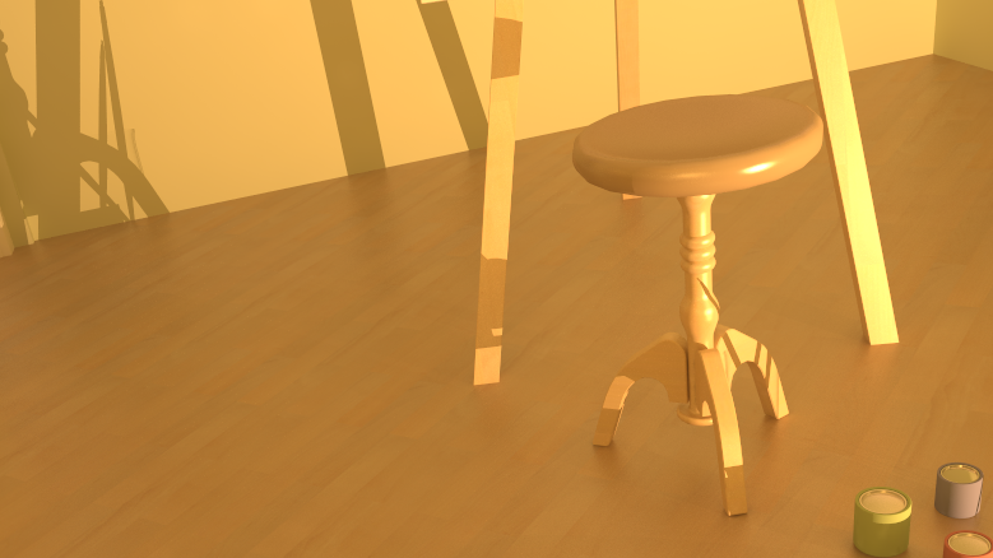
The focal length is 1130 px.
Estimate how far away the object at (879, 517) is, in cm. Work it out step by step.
Opposite edges: (882, 487), (882, 557)
Actual span ~ 9.8 cm
Span in the image = 557 - 487 = 70 px
Depth = focal length * actual span / span in the image = 1130 * 9.8 / 70 = 158.2 cm
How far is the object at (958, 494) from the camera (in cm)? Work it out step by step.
Opposite edges: (958, 462), (958, 518)
Actual span ~ 8.1 cm
Span in the image = 518 - 462 = 56 px
Depth = focal length * actual span / span in the image = 1130 * 8.1 / 56 = 163.4 cm
